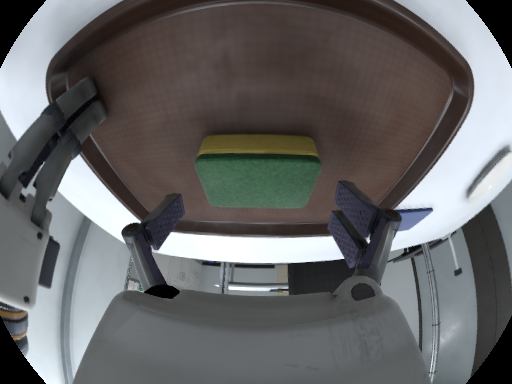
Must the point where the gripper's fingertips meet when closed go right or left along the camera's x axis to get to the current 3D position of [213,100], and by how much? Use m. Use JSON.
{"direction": "left", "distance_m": 0.032}

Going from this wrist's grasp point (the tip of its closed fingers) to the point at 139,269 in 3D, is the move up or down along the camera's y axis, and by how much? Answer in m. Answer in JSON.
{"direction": "down", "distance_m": 0.025}

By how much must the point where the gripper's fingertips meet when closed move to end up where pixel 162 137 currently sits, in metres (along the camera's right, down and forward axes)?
(-0.086, -0.060, 0.004)

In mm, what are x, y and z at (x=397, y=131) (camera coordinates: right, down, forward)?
(133, -57, 115)

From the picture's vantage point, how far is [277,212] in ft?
0.784

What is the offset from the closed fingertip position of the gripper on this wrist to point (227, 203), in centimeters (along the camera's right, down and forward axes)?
(-2.9, 0.1, 3.1)

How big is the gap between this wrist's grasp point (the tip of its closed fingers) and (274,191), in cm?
2.2

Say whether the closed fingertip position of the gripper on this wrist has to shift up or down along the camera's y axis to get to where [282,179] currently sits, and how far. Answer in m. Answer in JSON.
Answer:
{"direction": "up", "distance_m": 0.020}

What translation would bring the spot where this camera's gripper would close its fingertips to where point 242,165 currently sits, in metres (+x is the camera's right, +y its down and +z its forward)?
(-0.011, -0.029, -0.011)

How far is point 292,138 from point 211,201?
0.304 feet

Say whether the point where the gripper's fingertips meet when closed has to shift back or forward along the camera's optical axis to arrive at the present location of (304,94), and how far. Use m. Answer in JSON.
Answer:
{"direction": "back", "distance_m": 0.027}

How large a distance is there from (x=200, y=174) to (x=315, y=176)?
0.292 ft

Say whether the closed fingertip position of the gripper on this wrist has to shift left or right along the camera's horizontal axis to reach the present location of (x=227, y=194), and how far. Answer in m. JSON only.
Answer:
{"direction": "left", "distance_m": 0.027}

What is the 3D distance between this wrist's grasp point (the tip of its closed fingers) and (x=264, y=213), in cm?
11.4

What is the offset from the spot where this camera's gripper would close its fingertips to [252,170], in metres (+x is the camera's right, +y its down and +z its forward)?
(-0.004, -0.026, -0.007)

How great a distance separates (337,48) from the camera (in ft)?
0.236

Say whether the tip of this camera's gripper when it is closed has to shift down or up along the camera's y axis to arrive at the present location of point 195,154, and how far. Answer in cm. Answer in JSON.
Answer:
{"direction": "up", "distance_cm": 4.6}

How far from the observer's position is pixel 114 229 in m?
0.376

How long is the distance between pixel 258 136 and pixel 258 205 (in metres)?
0.065

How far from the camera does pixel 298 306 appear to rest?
0.036 m
